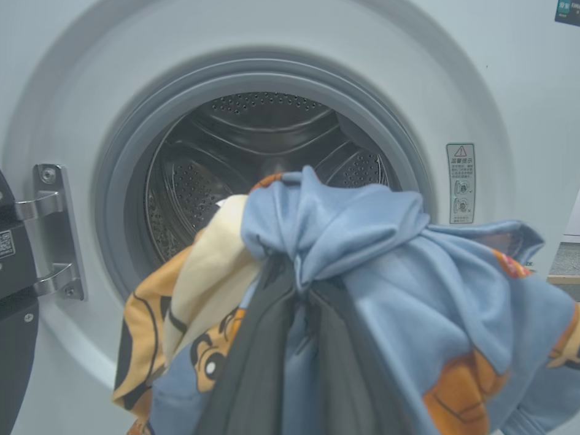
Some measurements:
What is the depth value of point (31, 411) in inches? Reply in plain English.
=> Relative to the camera, point (31, 411) sits at a depth of 14.3 inches.
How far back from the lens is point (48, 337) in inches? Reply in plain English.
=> The photo places point (48, 337) at a depth of 12.6 inches.
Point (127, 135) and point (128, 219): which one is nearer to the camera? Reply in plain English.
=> Of point (127, 135) and point (128, 219), the lower depth value goes to point (127, 135).
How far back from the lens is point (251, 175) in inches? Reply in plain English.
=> Seen from the camera, point (251, 175) lies at a depth of 24.5 inches.
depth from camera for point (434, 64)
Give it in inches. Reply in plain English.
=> Measured from the camera, point (434, 64) is 9.4 inches away.
